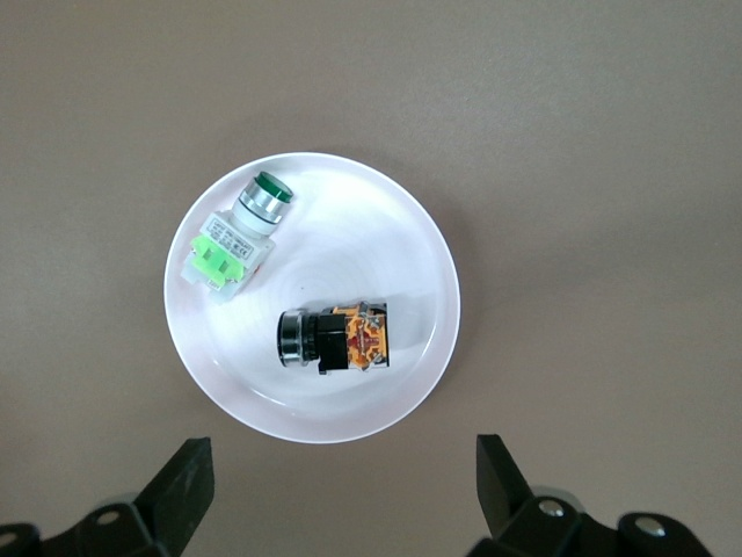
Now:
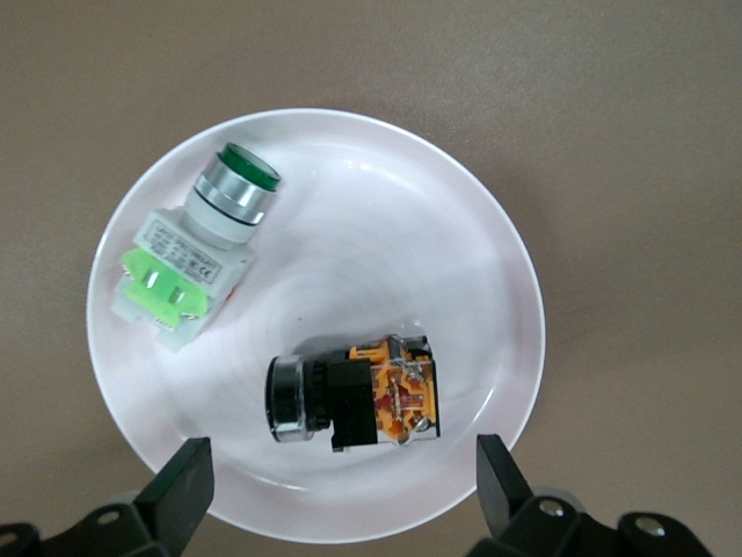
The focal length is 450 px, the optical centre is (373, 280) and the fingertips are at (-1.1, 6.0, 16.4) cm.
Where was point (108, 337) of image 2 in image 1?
[175, 293]
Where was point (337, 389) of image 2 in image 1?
[323, 331]
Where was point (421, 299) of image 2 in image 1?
[383, 278]
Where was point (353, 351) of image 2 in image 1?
[335, 309]
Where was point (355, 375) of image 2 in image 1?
[335, 323]
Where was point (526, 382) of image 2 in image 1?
[450, 334]
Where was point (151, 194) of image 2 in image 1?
[211, 201]
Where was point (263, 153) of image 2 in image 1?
[283, 178]
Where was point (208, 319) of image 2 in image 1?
[242, 284]
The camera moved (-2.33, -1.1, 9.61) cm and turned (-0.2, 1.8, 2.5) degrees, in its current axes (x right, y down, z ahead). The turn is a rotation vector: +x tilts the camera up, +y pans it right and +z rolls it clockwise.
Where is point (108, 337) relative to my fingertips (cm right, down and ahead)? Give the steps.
Match in image 1: (175, 293)
Lens distortion: small
Without the rotation = (175, 293) rotated by (0.2, -1.8, -2.5) degrees = (159, 301)
Disparity in x = 159 - 108 = 51 px
Pixels from centre = 159 - 373 = -214 px
Depth = (focal length * move right - pixels from centre * move ahead) / disparity = (450 * (-2.33) - (-214) * 9.61) / 51 = (-1048.5 - (-2056.54)) / 51 = 1008.04 / 51 = 19.8 cm
Right of the camera = (x - centre x) * depth / focal length = (108 - 373) * 19.8 / 450 = -11.7 cm
Down from the camera = (y - centre y) * depth / focal length = (337 - 280) * 19.8 / 450 = 2.5 cm
Offset = (right, down, depth) - fingertips = (-11.7, 2.5, 19.8) - (-1.1, 6.0, 16.4) = (-10.6, -3.5, 3.4) cm
Would closing now pinch that exact spot? no
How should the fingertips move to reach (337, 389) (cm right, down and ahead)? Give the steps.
Match in image 1: (323, 331)
Lens distortion: small
Without the rotation = (323, 331) rotated by (0.2, -1.8, -2.5) degrees = (311, 332)
Disparity in y = 332 - 389 = -57 px
Pixels from centre = 332 - 280 = 52 px
Depth = (focal length * move down - pixels from centre * move ahead) / disparity = (450 * (-1.1) - 52 * 9.61) / (-57) = (-495 - 499.72) / (-57) = -994.72 / (-57) = 17.5 cm
Right of the camera = (x - centre x) * depth / focal length = (337 - 373) * 17.5 / 450 = -1.4 cm
Down from the camera = (y - centre y) * depth / focal length = (389 - 280) * 17.5 / 450 = 4.2 cm
Offset = (right, down, depth) - fingertips = (-1.4, 4.2, 17.5) - (-1.1, 6.0, 16.4) = (-0.3, -1.8, 1.1) cm
Would closing now pinch that exact spot? maybe
